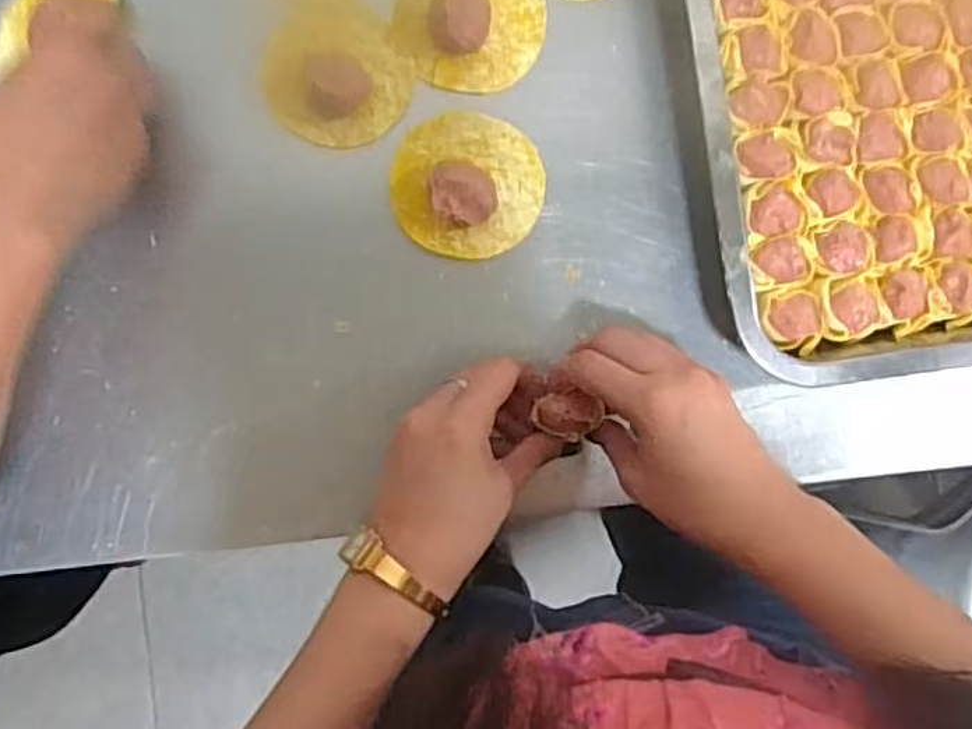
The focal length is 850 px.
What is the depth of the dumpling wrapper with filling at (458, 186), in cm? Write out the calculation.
Edges: (388, 186), (547, 186)
Physical size: about 8.6 cm
Size in the image = 547 - 388 = 159 px
Distance from the camera = focal length * physical size / size in the image = 850 * 8.6 / 159 = 46.0 cm
